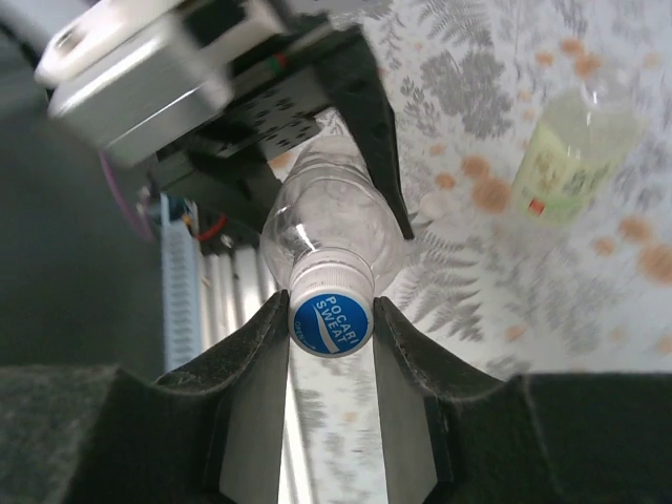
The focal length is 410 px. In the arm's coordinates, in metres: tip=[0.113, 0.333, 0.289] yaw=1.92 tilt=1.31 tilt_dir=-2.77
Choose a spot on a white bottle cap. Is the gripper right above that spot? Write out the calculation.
White bottle cap: at (332, 278)
Where the gripper would land: (359, 392)
Gap right in the picture ~ 0.000 m
Gap up in the picture ~ 0.004 m
Picture right, in the arm's axes = (cos(yaw), sin(yaw)) = (cos(1.92), sin(1.92)) = (-0.342, 0.940)
Picture up, in the arm's axes = (-sin(yaw), cos(yaw)) = (-0.940, -0.342)
Move = gap right * picture right + gap up * picture up = 0.000 * (-0.342, 0.940) + 0.004 * (-0.940, -0.342) = (-0.004, -0.001) m
Goal = tip + move = (0.113, 0.333) + (-0.004, -0.001) = (0.109, 0.332) m
Length of the move = sqrt((-0.004)**2 + (-0.001)**2) = 0.004 m
Lined up (within 0.02 m)? 0.004 < 0.02, so yes
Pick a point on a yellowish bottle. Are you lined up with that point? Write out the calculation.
Yellowish bottle: at (589, 128)
Where the gripper would land: (359, 392)
Gap right in the picture ~ 0.160 m
Gap up in the picture ~ 0.141 m
Picture right, in the arm's axes = (cos(yaw), sin(yaw)) = (cos(1.92), sin(1.92)) = (-0.342, 0.940)
Picture up, in the arm's axes = (-sin(yaw), cos(yaw)) = (-0.940, -0.342)
Move = gap right * picture right + gap up * picture up = 0.160 * (-0.342, 0.940) + 0.141 * (-0.940, -0.342) = (-0.187, 0.102) m
Goal = tip + move = (0.113, 0.333) + (-0.187, 0.102) = (-0.074, 0.435) m
Length of the move = sqrt((-0.187)**2 + 0.102**2) = 0.213 m
Lined up (within 0.02 m)? 0.213 >= 0.02, so no
